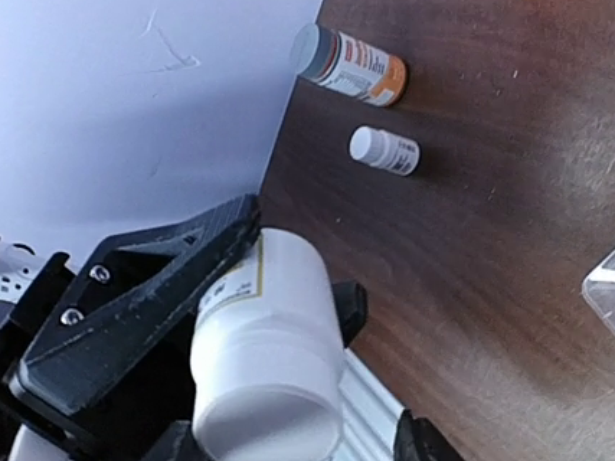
In this image, would the white pill bottle at 274,345 be right or left of the small white bottle at 385,149?
Answer: left
Is the grey-capped orange bottle at 350,65 wider than a width of 3 centimetres? True or false?
Answer: True.
To reach the small white bottle at 385,149 in this image, which way should the white pill bottle at 274,345 go vertically?
Answer: up
To reach where the white pill bottle at 274,345 sits, must the grey-capped orange bottle at 350,65 move closer to the camera or farther from the camera?
Answer: closer
